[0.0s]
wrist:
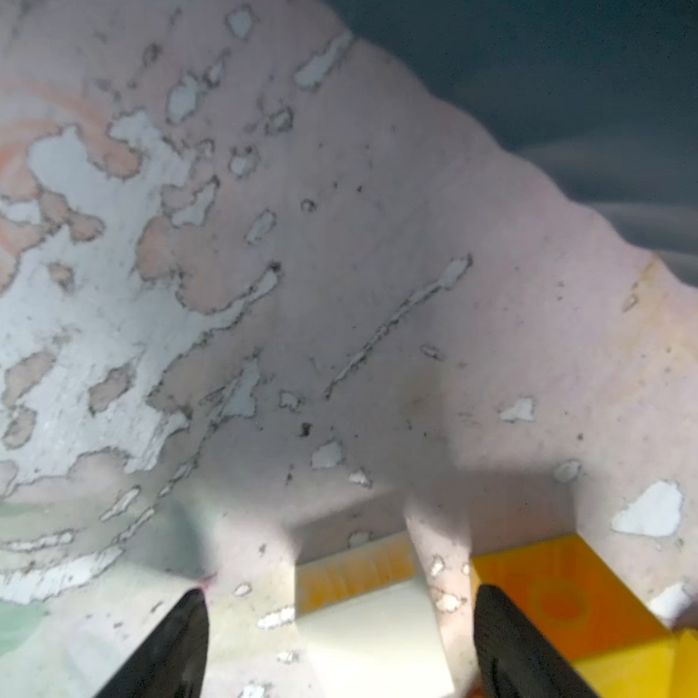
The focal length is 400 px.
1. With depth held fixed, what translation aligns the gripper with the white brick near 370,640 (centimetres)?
0.8 centimeters right; 0.8 centimeters down
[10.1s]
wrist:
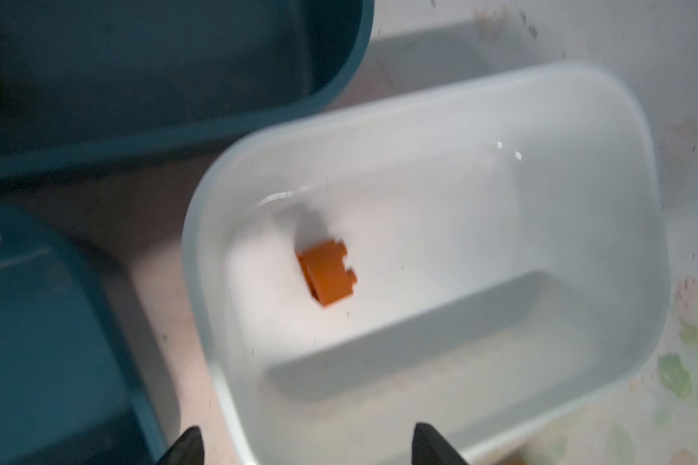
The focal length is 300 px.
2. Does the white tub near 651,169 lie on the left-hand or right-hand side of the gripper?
Right
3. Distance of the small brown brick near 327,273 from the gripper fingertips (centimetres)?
8.1 centimeters
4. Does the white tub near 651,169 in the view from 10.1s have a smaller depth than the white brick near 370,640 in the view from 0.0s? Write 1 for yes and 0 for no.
0
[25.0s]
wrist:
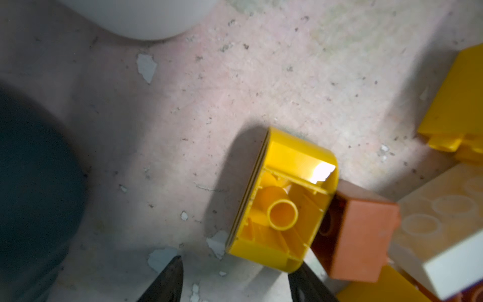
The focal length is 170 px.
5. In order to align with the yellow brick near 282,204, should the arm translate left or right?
Right
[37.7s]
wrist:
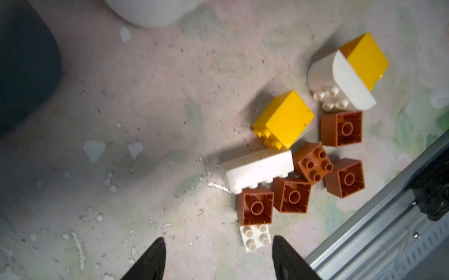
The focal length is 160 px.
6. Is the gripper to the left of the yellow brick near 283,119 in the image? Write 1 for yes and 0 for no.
1
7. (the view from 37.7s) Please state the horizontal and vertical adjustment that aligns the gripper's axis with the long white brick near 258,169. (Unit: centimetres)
3.8 centimeters right; 0.9 centimeters up
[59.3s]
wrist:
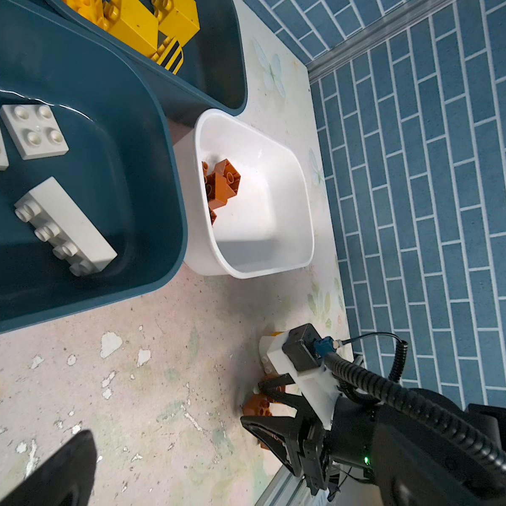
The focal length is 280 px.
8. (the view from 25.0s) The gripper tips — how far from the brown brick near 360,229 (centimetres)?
6.3 centimeters
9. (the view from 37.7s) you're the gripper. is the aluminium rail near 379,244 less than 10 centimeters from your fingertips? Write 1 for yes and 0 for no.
0
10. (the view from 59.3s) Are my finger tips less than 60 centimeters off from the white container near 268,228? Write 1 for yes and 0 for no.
1
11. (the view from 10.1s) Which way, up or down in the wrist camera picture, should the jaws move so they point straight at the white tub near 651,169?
Up
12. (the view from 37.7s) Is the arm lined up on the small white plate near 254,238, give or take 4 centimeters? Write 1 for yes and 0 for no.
0
